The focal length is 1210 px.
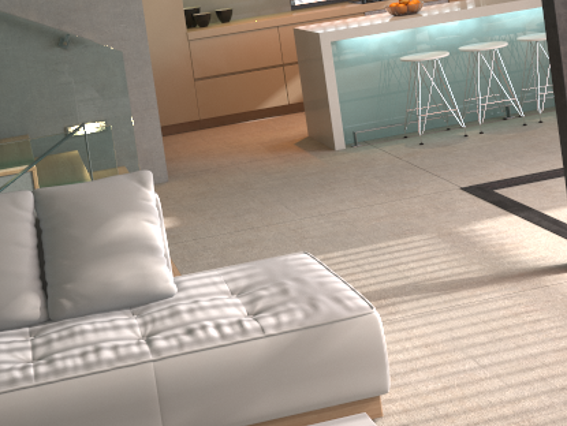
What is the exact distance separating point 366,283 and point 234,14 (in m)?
6.06

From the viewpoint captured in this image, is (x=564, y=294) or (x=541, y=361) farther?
(x=564, y=294)

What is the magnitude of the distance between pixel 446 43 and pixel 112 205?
5266 mm

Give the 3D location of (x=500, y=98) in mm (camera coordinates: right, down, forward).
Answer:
(1719, -899, 9611)

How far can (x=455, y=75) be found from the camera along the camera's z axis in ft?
31.1

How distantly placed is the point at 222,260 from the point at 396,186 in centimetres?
159

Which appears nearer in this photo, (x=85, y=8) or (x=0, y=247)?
(x=0, y=247)

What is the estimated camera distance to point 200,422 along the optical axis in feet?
13.7

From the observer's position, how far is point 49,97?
24.0ft

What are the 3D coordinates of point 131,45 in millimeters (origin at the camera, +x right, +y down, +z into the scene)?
(-1099, -1198, 8669)

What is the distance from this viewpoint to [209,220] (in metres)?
7.58

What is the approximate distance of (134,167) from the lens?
7509 mm

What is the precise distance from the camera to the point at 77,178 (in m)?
5.31

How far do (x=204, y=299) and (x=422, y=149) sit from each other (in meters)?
4.41

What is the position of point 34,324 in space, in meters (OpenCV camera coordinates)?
(-0.94, 0.41, 4.67)

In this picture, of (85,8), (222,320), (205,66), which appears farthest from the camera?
(205,66)

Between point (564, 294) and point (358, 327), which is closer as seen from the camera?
point (358, 327)

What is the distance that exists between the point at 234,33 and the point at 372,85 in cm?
203

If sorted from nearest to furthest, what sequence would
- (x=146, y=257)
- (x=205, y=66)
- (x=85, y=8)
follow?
1. (x=146, y=257)
2. (x=85, y=8)
3. (x=205, y=66)

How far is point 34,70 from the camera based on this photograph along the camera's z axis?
285 inches

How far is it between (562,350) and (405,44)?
4899 millimetres

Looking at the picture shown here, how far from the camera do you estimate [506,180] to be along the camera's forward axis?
7.50 metres

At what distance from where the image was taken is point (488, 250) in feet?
20.2
